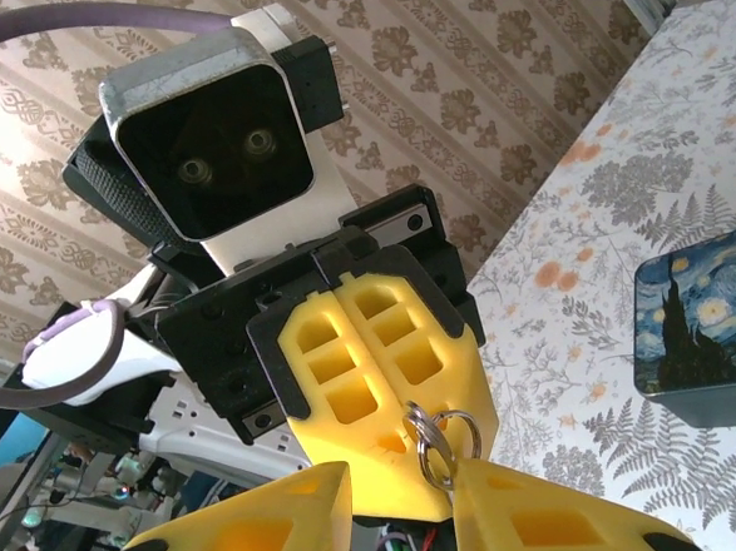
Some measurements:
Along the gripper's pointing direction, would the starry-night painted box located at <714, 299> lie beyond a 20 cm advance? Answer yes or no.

Yes

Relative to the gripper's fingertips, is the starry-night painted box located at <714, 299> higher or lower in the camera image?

Higher

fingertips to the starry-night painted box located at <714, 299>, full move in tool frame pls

Right by 23.5 cm, down by 8.8 cm and forward by 25.5 cm

